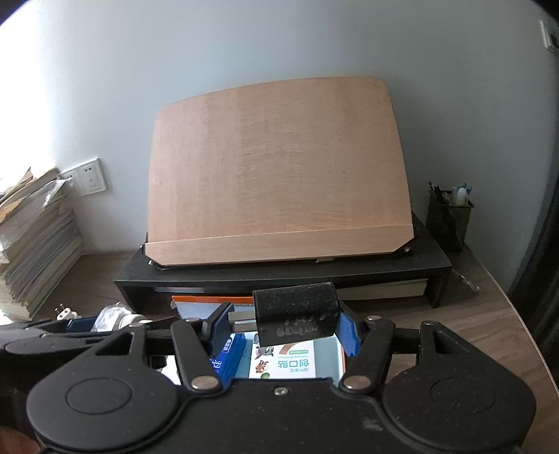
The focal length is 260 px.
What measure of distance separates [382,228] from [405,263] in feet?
0.177

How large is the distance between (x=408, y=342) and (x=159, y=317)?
38.7 cm

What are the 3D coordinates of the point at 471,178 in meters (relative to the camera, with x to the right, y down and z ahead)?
(0.394, -0.137, 0.427)

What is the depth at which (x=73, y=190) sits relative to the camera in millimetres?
506

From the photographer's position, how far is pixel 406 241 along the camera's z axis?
30.7 centimetres

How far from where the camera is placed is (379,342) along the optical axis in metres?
0.075

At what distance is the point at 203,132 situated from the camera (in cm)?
36.3

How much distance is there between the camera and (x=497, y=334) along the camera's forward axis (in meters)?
0.253

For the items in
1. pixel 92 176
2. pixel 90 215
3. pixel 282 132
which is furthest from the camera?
pixel 90 215

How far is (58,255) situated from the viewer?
48.6 centimetres

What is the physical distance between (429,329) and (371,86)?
38.1 cm

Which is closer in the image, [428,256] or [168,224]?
[428,256]

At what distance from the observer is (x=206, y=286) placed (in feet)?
1.072

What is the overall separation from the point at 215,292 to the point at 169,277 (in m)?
0.069

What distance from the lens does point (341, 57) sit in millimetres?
347

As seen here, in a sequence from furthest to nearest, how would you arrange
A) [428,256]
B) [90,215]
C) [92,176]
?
1. [90,215]
2. [92,176]
3. [428,256]

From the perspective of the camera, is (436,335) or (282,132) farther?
(282,132)

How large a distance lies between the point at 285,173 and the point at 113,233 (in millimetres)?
493

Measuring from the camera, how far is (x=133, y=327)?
0.082 m

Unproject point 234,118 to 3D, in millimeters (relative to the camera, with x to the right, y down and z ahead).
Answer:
(-71, -190, 357)

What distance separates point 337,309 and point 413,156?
0.424m

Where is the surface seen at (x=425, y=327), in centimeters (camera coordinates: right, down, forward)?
(5.2, 3.0, 8.1)

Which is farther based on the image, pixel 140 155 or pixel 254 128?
pixel 140 155
